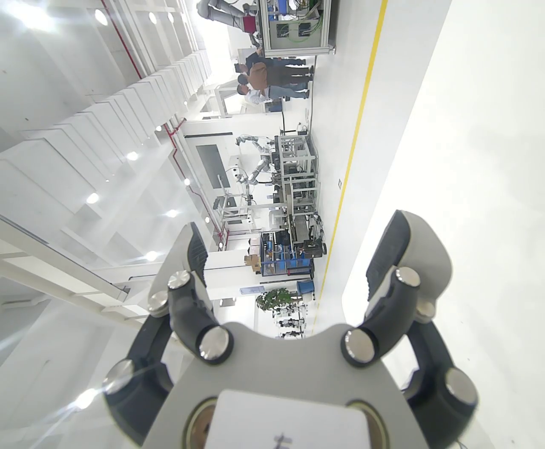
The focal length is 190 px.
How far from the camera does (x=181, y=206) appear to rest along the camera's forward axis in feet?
17.661

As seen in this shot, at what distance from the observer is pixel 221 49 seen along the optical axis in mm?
4963

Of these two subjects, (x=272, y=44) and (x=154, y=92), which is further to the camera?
(x=154, y=92)

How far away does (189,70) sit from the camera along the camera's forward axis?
15.860ft

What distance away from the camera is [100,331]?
3655mm

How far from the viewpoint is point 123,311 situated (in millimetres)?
4092

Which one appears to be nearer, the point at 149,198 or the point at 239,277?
the point at 149,198

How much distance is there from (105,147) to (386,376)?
429.0 centimetres

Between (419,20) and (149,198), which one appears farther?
(149,198)

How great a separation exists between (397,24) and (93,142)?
399.9 centimetres

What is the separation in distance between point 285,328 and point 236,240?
3.479 meters

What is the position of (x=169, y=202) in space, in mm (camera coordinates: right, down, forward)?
(-3206, -210, 5065)

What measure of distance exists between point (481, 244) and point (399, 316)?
8.79 inches

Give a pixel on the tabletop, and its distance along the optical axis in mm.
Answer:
[489,170], 190 mm

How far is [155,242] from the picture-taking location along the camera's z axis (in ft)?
15.142

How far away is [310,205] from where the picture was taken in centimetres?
476.8

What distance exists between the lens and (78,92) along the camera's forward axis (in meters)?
3.282

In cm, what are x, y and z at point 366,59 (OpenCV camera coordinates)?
(72.3, -140.4, 176.9)
